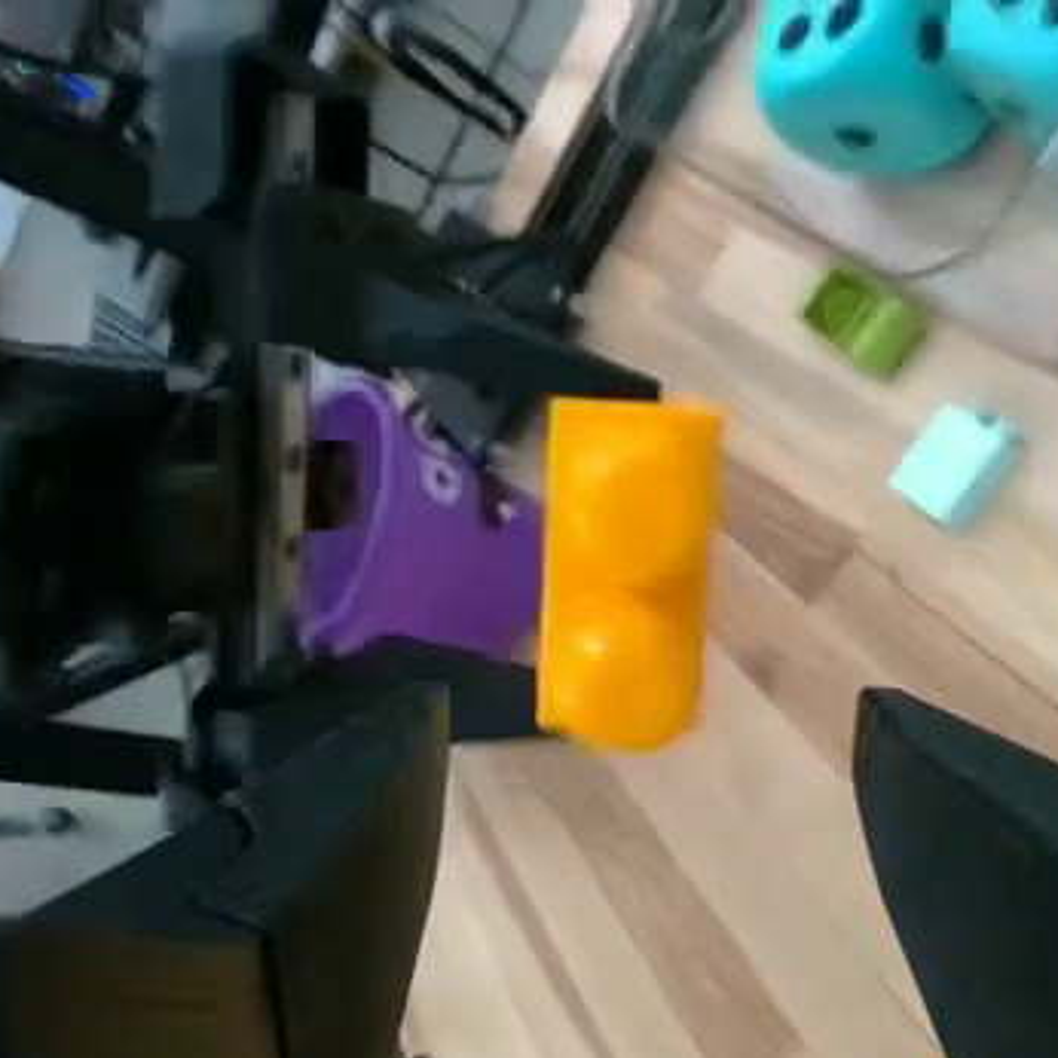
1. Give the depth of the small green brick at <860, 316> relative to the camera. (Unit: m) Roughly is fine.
about 0.43 meters
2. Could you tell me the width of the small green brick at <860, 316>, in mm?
about 32 millimeters
